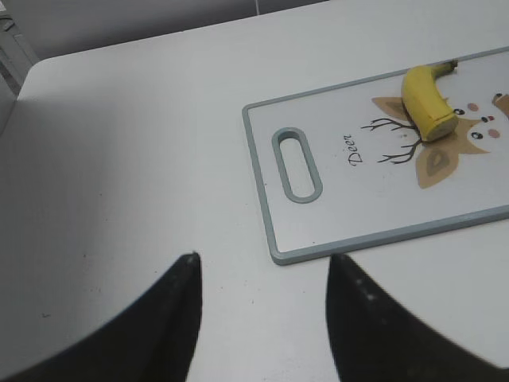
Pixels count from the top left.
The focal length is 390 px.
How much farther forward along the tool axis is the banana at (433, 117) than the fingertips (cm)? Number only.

29.8

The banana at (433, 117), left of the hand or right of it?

right

